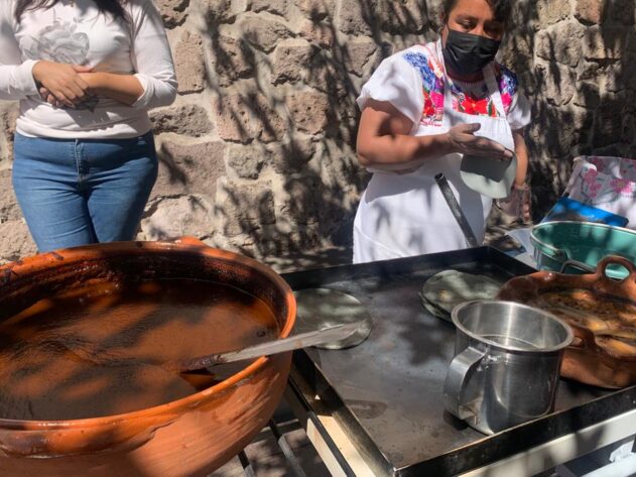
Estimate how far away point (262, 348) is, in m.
0.741
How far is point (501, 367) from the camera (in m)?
0.801
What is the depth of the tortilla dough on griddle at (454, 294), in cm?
126.6
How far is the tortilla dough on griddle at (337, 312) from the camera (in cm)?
114.7
